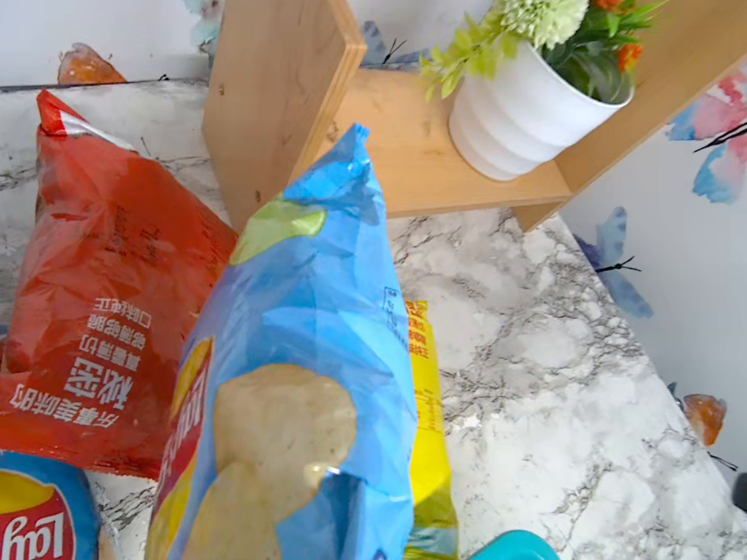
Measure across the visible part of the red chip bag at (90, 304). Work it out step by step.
Actual size ≈ 17.0 cm
Endpoints: (39, 454), (142, 157)
Size in the image = √((142 - 39)² + (454 - 157)²) = 314 px
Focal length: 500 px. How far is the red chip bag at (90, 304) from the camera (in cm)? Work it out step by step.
Distance from the camera = focal length · actual size / size in the image = 500 · 17.0 / 314 = 27.1 cm
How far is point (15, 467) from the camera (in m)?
0.248
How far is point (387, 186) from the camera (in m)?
0.424
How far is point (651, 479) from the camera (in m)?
0.528
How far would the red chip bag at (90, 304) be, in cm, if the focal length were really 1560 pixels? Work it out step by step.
Distance from the camera = focal length · actual size / size in the image = 1560 · 17.0 / 314 = 84.5 cm
